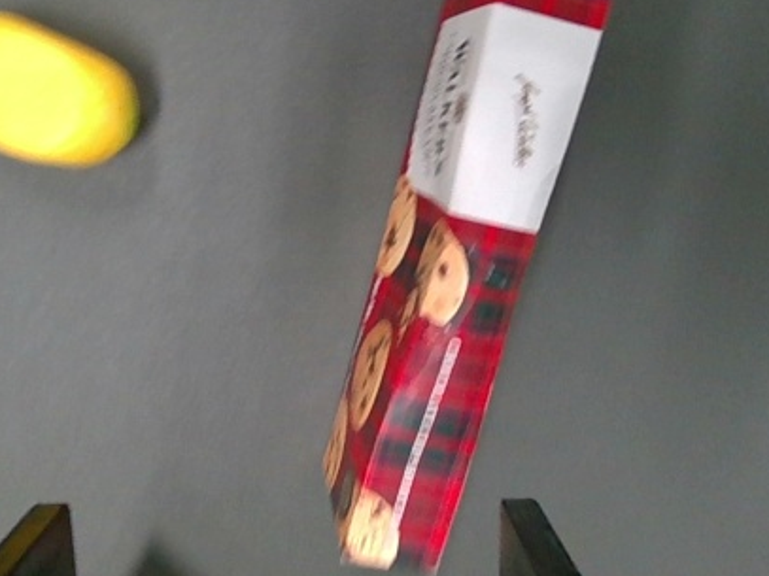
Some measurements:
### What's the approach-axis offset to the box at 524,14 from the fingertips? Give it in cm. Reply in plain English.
Projected onto the approach axis, the distance from the fingertips to the box at 524,14 comes to 9.9 cm.

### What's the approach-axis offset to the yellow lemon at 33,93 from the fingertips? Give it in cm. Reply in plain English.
Projected onto the approach axis, the distance from the fingertips to the yellow lemon at 33,93 comes to 13.4 cm.

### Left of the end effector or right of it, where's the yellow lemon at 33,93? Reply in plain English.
To bring the tool in line with the yellow lemon at 33,93, nudge it left.

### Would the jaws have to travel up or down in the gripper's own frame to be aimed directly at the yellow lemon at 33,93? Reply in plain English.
In gripper coordinates, pointing straight at the yellow lemon at 33,93 requires the gripper to move up.

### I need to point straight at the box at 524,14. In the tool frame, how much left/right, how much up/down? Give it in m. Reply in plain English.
The sideways and vertical offset from the gripper's axis to the box at 524,14 is 0.076 m right and 0.122 m up.

